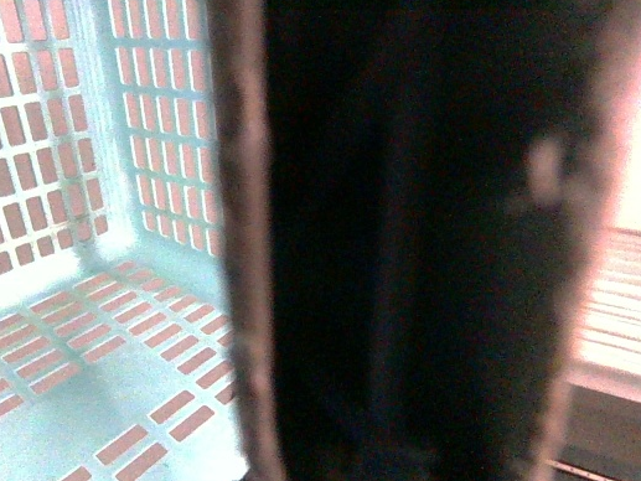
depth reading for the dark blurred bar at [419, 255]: 7.5 cm
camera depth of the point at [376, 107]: 7.0 cm
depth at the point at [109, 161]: 30.9 cm
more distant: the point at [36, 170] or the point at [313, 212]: The point at [36, 170]
